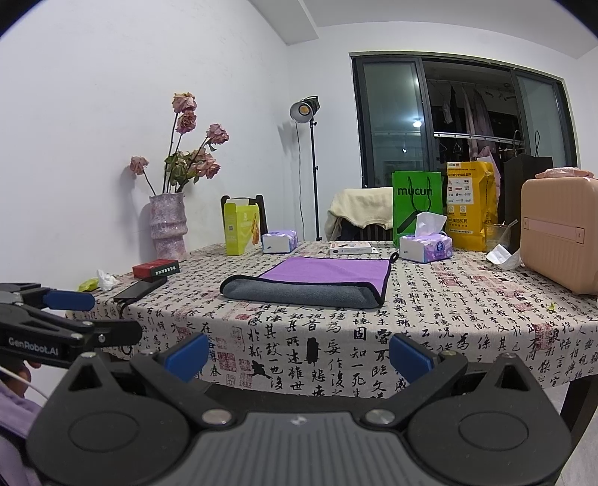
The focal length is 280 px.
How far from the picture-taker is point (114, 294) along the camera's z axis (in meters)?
0.555

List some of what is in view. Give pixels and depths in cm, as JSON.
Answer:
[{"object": "tablecloth", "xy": [430, 337], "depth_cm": 33.0}]

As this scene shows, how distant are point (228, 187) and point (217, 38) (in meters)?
0.907

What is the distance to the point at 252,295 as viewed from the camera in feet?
1.593

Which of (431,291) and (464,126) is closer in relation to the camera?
(431,291)

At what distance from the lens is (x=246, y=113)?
149.6cm

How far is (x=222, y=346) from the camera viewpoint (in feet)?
1.400

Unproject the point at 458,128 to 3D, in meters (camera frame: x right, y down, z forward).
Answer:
(1.996, -1.789, 2.769)

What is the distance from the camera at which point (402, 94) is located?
2.028 meters

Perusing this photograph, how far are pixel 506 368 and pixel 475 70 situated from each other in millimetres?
3121

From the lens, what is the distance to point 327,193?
88.00 inches

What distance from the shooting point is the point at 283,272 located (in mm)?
655

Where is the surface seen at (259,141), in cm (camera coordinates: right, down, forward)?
(-27.4, -85.2, 169.7)

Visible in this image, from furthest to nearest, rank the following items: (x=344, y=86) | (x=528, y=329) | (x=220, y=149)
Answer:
1. (x=344, y=86)
2. (x=220, y=149)
3. (x=528, y=329)

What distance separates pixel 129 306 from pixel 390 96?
2.554 meters

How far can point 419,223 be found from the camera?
698mm

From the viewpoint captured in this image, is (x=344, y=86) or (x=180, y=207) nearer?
(x=180, y=207)

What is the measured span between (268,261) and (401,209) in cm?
48.3
